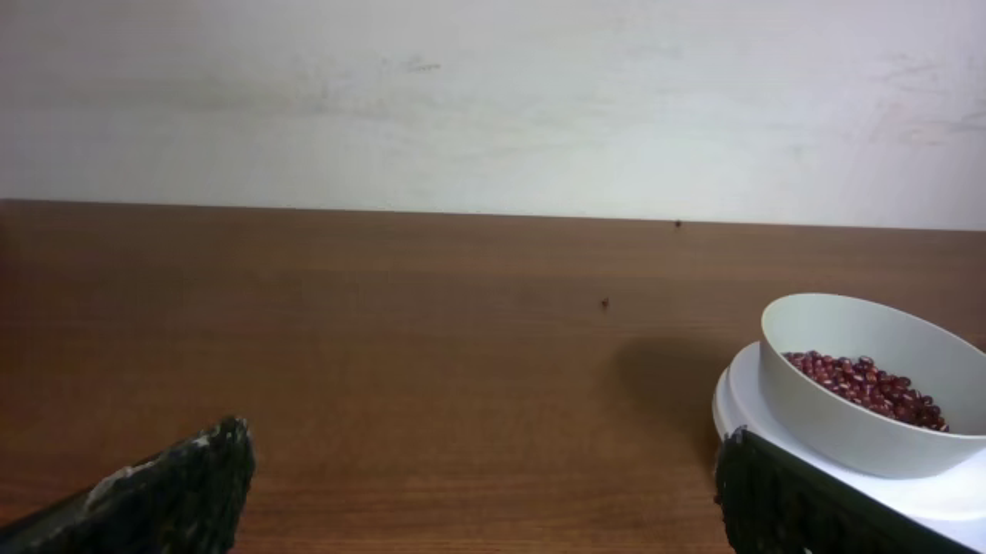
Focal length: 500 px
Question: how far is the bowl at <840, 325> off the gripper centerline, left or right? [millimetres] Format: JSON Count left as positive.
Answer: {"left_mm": -227}

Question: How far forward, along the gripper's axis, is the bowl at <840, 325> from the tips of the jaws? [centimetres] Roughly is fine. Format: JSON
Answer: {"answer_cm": 21}

